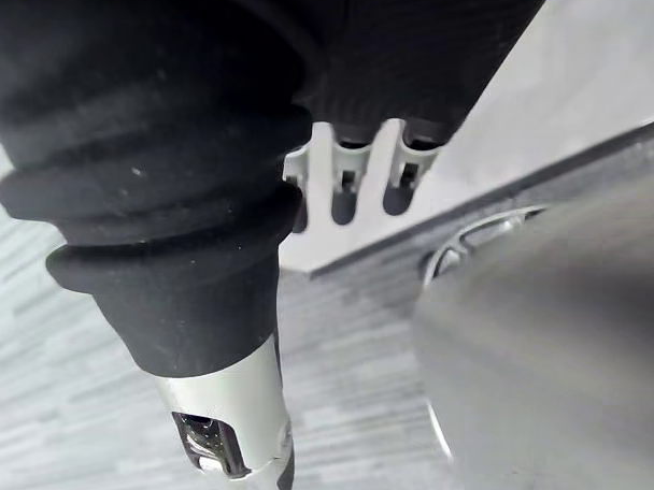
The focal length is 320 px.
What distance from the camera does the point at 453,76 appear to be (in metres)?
0.086

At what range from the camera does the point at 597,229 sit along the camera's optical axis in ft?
0.476

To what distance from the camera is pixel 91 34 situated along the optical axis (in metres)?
0.041

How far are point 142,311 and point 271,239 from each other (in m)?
0.029

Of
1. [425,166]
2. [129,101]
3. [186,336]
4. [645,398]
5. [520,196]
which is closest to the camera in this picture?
[129,101]

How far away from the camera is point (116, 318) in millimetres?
69

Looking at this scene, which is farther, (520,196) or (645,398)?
(520,196)

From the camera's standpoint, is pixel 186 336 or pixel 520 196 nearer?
pixel 186 336

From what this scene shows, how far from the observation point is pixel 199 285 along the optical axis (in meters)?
0.060

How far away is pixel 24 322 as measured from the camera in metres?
0.925

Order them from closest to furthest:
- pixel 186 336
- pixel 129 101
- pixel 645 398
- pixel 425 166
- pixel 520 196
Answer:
1. pixel 129 101
2. pixel 186 336
3. pixel 645 398
4. pixel 425 166
5. pixel 520 196

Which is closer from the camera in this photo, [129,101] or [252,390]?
[129,101]

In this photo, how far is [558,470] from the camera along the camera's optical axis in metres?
0.132

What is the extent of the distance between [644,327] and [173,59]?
164mm

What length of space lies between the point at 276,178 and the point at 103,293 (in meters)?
0.039

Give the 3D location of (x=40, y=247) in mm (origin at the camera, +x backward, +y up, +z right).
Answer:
(-928, -8, -832)

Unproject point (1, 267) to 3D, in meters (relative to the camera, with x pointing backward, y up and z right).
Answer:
(-0.983, -0.069, -1.013)

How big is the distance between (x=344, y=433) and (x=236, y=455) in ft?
2.122

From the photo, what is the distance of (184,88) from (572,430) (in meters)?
0.172

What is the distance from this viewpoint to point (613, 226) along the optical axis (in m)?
0.141

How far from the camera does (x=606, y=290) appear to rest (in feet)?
0.432

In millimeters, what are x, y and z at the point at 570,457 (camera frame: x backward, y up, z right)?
(-128, -85, 98)
